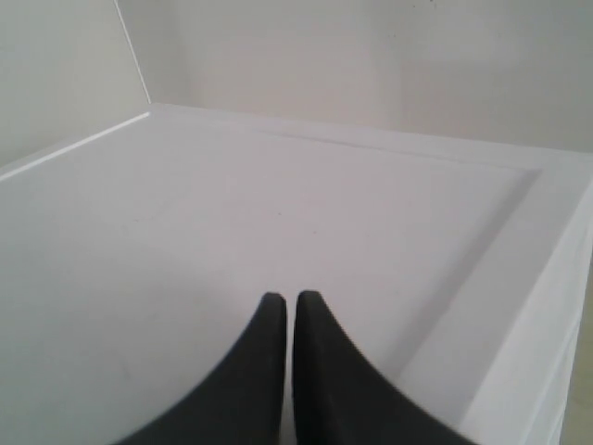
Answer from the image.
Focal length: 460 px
Input: How far are the point at column 50, row 224 and the point at column 110, row 249 from each other (cm)? Just the number.
Output: 5.2
Input: Looking at this photo, what's the depth of the point at column 180, row 22 (cm)? Just the number.
Output: 74.3
Input: quick q: the point at column 50, row 224 farther from cam than the point at column 516, row 45?
Output: no
Input: How far into the scene is the point at column 578, row 16, counting from the camera (cm)? Just the number.
Output: 35.7
